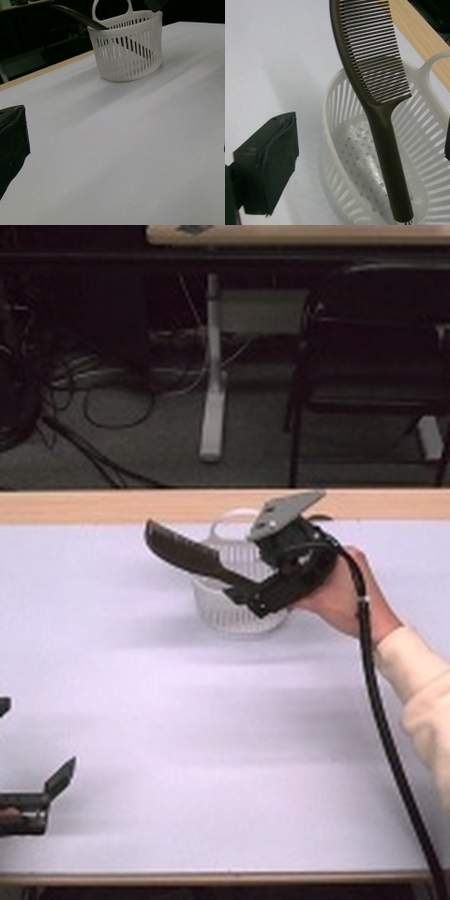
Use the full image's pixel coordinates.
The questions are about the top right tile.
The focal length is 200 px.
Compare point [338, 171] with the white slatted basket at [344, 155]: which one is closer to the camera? That's point [338, 171].
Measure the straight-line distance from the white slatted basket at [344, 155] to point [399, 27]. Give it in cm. The distance is about 25.3 cm.
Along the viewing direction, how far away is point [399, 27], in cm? The depth is 34.5 cm.
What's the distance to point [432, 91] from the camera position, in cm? Roughly 15.6 cm.
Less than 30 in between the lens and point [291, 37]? Yes.
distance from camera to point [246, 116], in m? Around 0.231 m.
